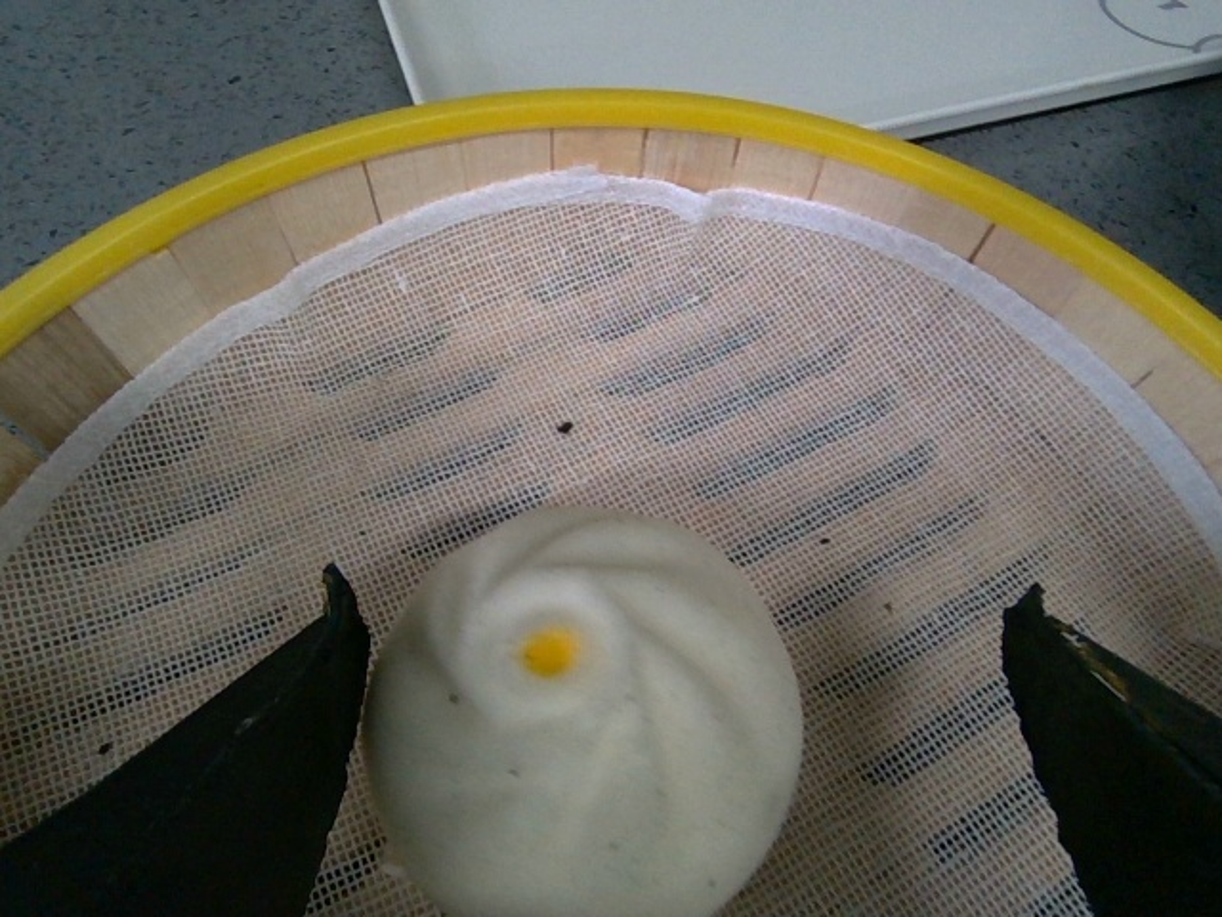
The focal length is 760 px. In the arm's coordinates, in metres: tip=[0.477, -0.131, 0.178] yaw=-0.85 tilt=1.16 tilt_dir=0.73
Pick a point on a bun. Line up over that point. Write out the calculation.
Bun: pixel (583, 736)
Where the gripper would land: (676, 629)
Gap right in the picture ~ -0.012 m
Gap up in the picture ~ -0.018 m
Picture right, in the arm's axes = (cos(yaw), sin(yaw)) = (cos(-0.85), sin(-0.85)) = (0.660, -0.751)
Picture up, in the arm's axes = (-sin(yaw), cos(yaw)) = (0.751, 0.660)
Move = gap right * picture right + gap up * picture up = -0.012 * (0.660, -0.751) + (-0.018) * (0.751, 0.660) = (-0.021, -0.003) m
New position = tip + move = (0.477, -0.131) + (-0.021, -0.003) = (0.456, -0.134) m
Length of the move = sqrt((-0.021)**2 + (-0.003)**2) = 0.021 m
Lined up before moving (within 0.02 m)? 0.021 >= 0.02, so no
